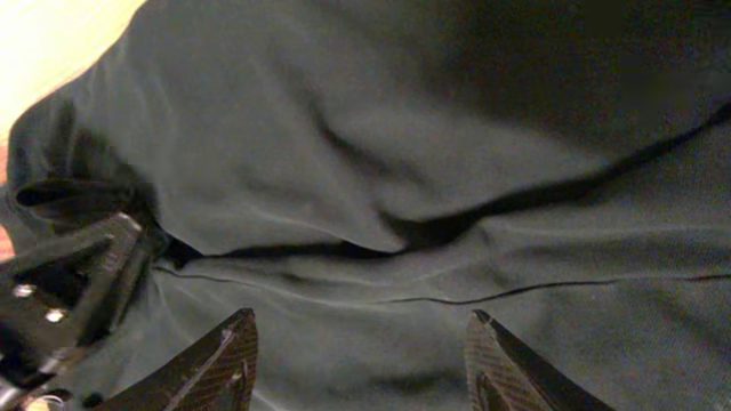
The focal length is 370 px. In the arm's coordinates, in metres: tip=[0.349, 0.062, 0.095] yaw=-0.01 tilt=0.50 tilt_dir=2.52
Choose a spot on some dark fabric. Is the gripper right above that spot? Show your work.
Dark fabric: pixel (367, 144)
Going straight down, the gripper lands at: (441, 250)
Error right in the image ≈ -0.039 m
Error up in the image ≈ 0.051 m
Image right, in the arm's axes = (cos(yaw), sin(yaw)) = (cos(-0.01), sin(-0.01)) = (1.000, -0.010)
Image up, in the arm's axes = (-sin(yaw), cos(yaw)) = (0.010, 1.000)
Move = error right × image right + error up × image up = -0.039 × (1.000, -0.010) + 0.051 × (0.010, 1.000) = (-0.038, 0.051) m
Target = tip + move = (0.349, 0.062) + (-0.038, 0.051) = (0.311, 0.113) m
Length of the move = √((-0.038)² + 0.051²) = 0.064 m
Lined up (within 0.02 m)? 0.064 ≥ 0.02, so no
